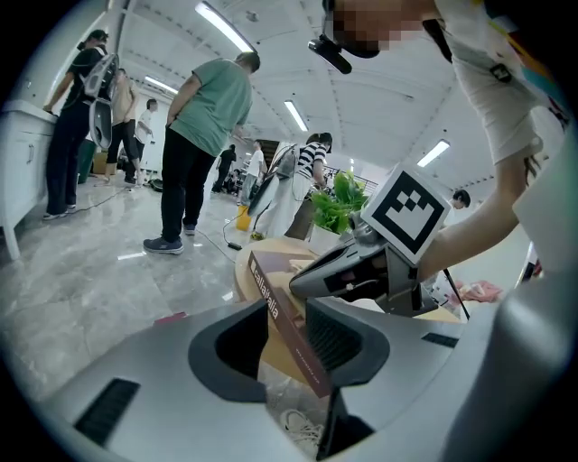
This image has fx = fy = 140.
For the spot at column 292, row 119 versus the spot at column 286, row 127, the deeper object is the spot at column 286, row 127.
The actual distance between the spot at column 340, row 145 and the spot at column 314, row 291 is close to sixteen feet.
The z-distance from the camera to the spot at column 181, row 268 is two feet.
Out of the spot at column 314, row 291 and the spot at column 340, row 145, the one further from the camera is the spot at column 340, row 145.
The camera is separated from the spot at column 367, row 160 by twelve feet.
